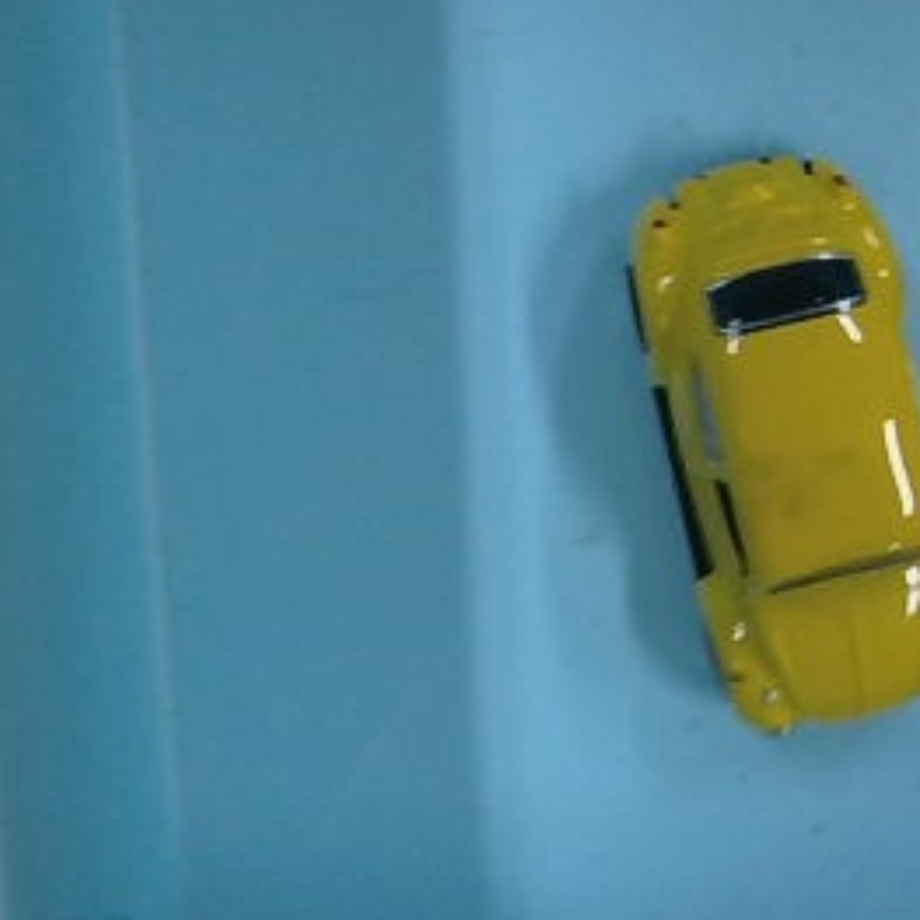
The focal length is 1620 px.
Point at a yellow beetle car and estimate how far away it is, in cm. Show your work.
Location: (764, 281)
Endpoints: (738, 162), (862, 715)
Span in pixels = sqrt((862 - 738)**2 + (715 - 162)**2) = 567 px
Actual span ~ 10.0 cm
Depth = focal length * actual span / span in pixels = 1620 * 10.0 / 567 = 28.6 cm
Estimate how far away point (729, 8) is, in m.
0.30
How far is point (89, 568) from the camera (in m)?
0.27
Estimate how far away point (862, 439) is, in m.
0.27
